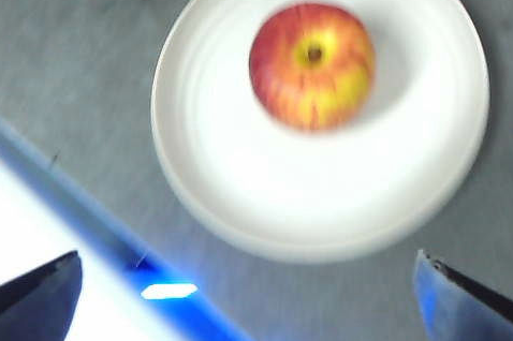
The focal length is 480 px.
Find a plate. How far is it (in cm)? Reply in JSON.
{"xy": [288, 194], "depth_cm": 30.4}
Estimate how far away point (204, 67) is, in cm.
32.7
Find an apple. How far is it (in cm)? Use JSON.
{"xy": [311, 57], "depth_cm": 24.9}
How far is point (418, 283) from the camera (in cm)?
11.1
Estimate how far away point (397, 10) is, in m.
0.297
